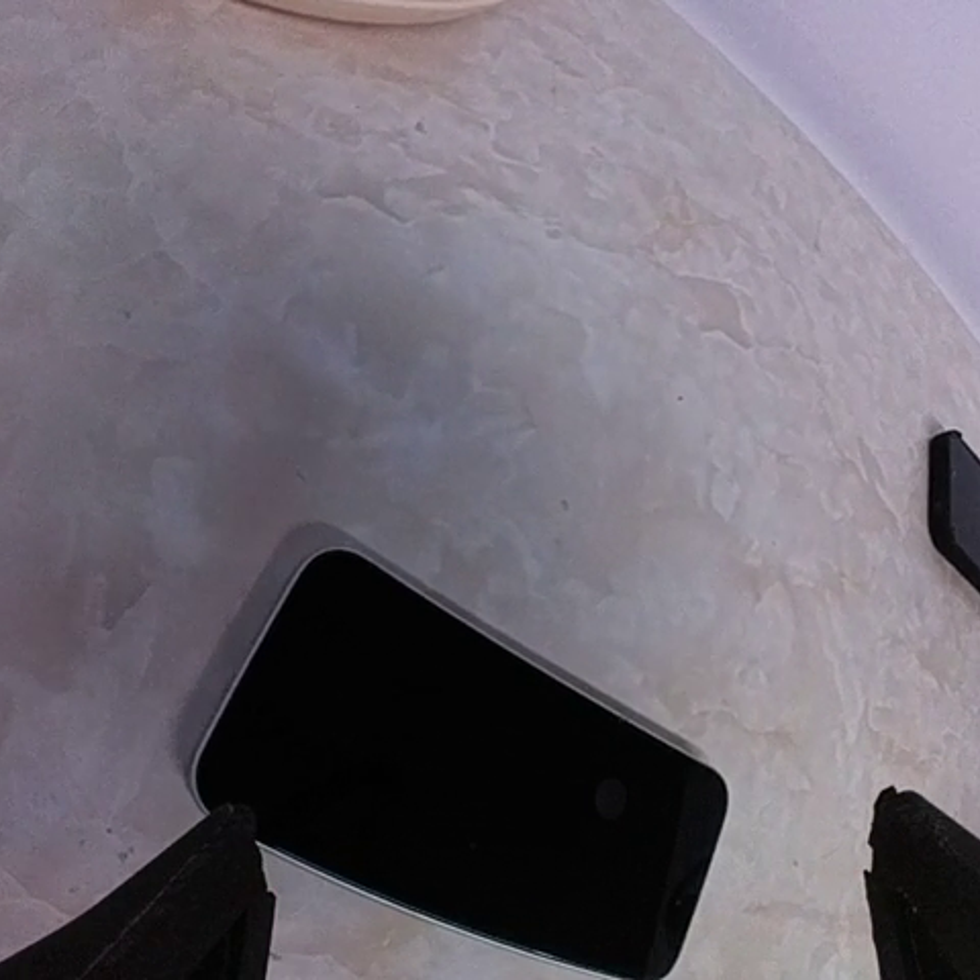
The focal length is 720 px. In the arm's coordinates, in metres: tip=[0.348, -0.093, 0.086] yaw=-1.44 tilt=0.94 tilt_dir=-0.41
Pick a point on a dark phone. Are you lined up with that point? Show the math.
Dark phone: at (403, 754)
Spot straight below the gripper: (377, 797)
Offset right in the picture ≈ 0.006 m
Offset up in the picture ≈ 0.010 m
Picture right, in the arm's axes = (cos(yaw), sin(yaw)) = (cos(-1.44), sin(-1.44)) = (0.130, -0.991)
Picture up, in the arm's axes = (-sin(yaw), cos(yaw)) = (0.991, 0.130)
Move = offset right × picture right + offset up × picture up = 0.006 × (0.130, -0.991) + 0.010 × (0.991, 0.130) = (0.011, -0.005) m
Target = tip + move = (0.348, -0.093) + (0.011, -0.005) = (0.359, -0.098) m
Distance to move = √(0.011² + (-0.005)²) = 0.012 m
Lined up (within 0.02 m)? 0.012 < 0.02, so yes
